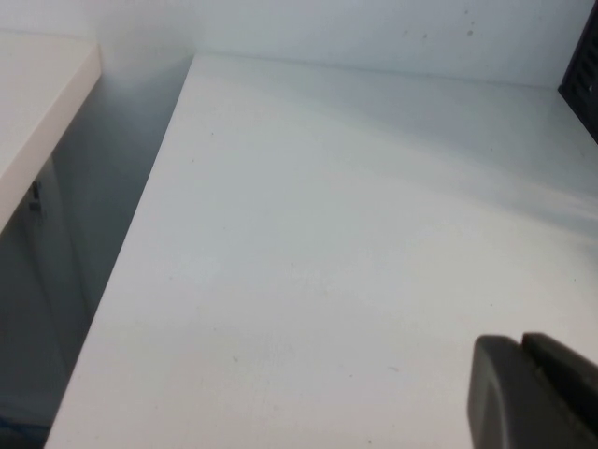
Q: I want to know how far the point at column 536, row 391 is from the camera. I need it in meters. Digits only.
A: 0.088
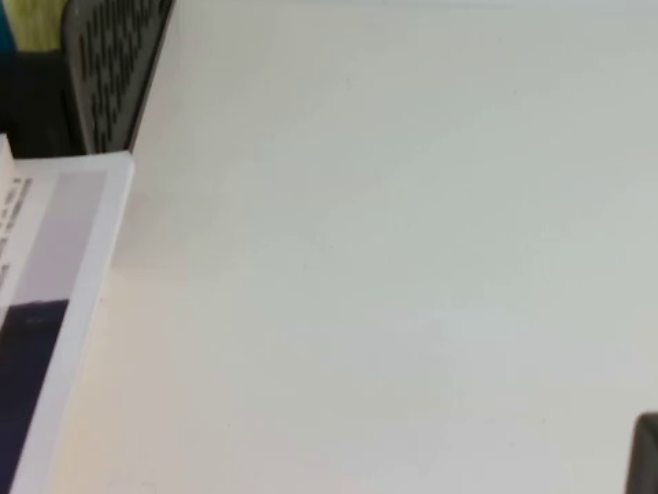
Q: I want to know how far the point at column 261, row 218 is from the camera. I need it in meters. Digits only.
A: 0.388
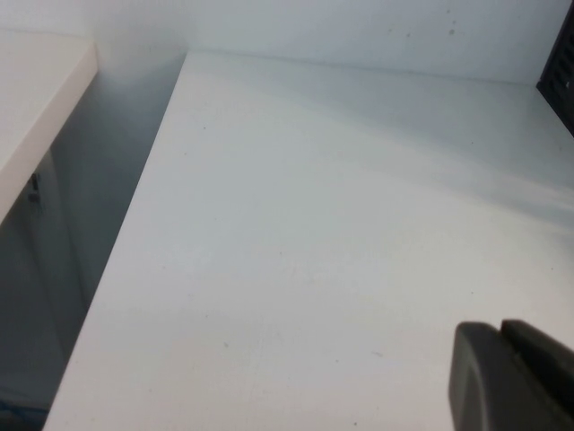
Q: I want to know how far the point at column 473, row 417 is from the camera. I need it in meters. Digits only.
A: 0.096
